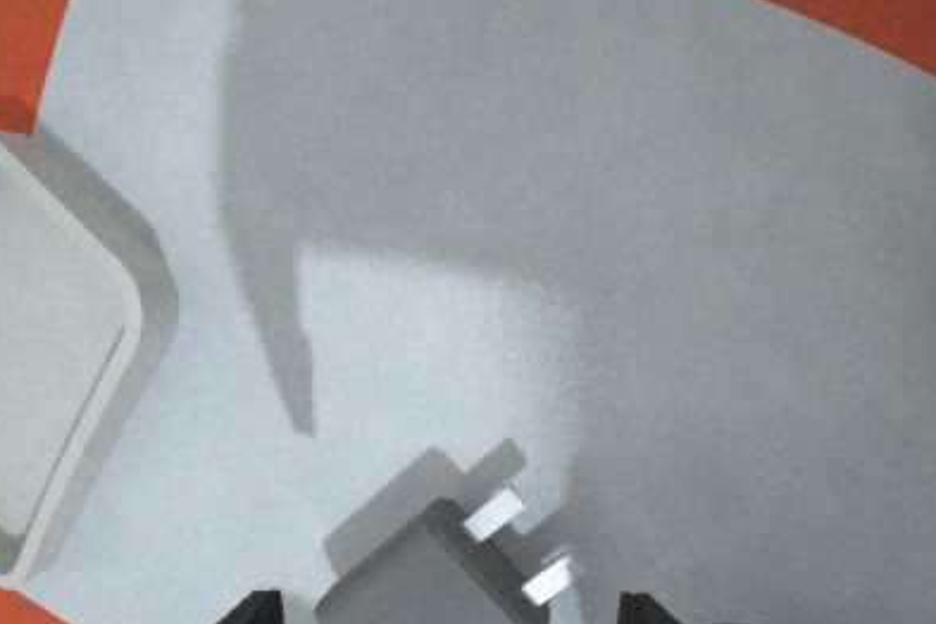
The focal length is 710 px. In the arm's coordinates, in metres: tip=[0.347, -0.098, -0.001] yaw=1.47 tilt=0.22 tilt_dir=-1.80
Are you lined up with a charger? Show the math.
Charger: pixel (444, 606)
Where the gripper would land: (468, 579)
Error right in the image ≈ -0.006 m
Error up in the image ≈ -0.009 m
Image right, in the arm's axes = (cos(yaw), sin(yaw)) = (cos(1.47), sin(1.47)) = (0.101, 0.995)
Image up, in the arm's axes = (-sin(yaw), cos(yaw)) = (-0.995, 0.101)
Move = error right · image right + error up · image up = -0.006 · (0.101, 0.995) + (-0.009) · (-0.995, 0.101) = (0.008, -0.007) m
Goal = tip + move = (0.347, -0.098) + (0.008, -0.007) = (0.355, -0.105) m
Length of the move = √(0.008² + (-0.007)²) = 0.011 m
Lined up (within 0.02 m)? 0.011 < 0.02, so yes
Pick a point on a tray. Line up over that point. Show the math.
Tray: pixel (15, 351)
Where the gripper would land: (468, 579)
Error right in the image ≈ -0.157 m
Error up in the image ≈ 0.046 m
Image right, in the arm's axes = (cos(yaw), sin(yaw)) = (cos(1.47), sin(1.47)) = (0.101, 0.995)
Image up, in the arm's axes = (-sin(yaw), cos(yaw)) = (-0.995, 0.101)
Move = error right · image right + error up · image up = -0.157 · (0.101, 0.995) + 0.046 · (-0.995, 0.101) = (-0.062, -0.152) m
Goal = tip + move = (0.347, -0.098) + (-0.062, -0.152) = (0.285, -0.250) m
Length of the move = √((-0.062)² + (-0.152)²) = 0.164 m
Lined up already (within 0.02 m)? 0.164 ≥ 0.02, so no
